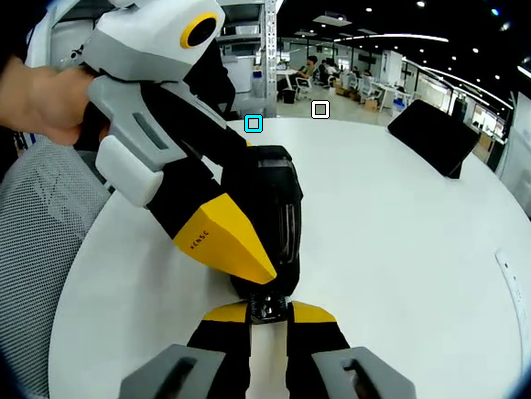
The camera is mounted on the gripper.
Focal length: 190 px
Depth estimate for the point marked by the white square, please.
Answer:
around 3.141 m
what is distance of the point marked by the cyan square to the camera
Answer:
around 0.419 m
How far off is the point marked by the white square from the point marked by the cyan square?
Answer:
around 3.254 m
